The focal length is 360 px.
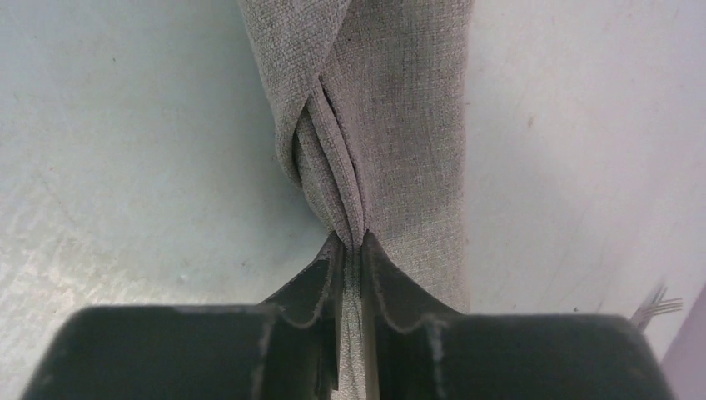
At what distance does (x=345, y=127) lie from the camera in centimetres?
13.2

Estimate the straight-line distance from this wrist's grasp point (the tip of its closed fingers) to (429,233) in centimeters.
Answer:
4.6

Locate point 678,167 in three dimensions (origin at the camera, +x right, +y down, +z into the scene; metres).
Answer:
(0.314, -0.032, 0.345)

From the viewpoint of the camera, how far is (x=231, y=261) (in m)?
0.137

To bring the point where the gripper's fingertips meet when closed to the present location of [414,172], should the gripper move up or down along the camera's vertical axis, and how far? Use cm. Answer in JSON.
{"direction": "up", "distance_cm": 2.9}

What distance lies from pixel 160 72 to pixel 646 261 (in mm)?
464

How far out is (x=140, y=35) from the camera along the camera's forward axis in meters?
0.103

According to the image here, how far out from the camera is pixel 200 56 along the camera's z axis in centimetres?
11.2

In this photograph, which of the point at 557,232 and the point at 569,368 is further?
the point at 557,232

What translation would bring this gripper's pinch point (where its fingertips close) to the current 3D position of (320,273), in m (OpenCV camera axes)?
(-0.008, 0.003, -0.051)

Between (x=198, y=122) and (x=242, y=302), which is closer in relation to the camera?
(x=198, y=122)

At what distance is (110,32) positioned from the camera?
0.099 metres

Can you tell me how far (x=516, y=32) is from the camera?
0.181m

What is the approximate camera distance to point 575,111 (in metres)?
0.228

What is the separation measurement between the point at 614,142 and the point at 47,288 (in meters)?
0.335

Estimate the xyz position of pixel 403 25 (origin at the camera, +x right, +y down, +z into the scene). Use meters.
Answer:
(0.018, -0.067, 0.137)

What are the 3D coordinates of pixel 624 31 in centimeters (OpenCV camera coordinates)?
(17.5, -11.0, 23.1)

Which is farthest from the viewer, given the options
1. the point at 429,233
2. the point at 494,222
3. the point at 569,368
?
the point at 494,222

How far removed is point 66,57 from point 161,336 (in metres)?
0.102

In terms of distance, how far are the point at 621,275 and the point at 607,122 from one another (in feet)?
0.596

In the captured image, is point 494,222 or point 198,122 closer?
point 198,122

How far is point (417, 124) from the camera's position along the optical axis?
15.5 cm

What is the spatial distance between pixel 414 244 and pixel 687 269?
497 millimetres

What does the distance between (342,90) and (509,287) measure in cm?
18.6

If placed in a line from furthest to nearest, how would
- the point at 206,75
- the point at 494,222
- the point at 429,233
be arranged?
the point at 494,222 → the point at 429,233 → the point at 206,75

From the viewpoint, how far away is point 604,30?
21.9 cm

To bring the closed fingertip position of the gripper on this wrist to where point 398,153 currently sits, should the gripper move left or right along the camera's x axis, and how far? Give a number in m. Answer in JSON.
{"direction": "right", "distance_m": 0.020}
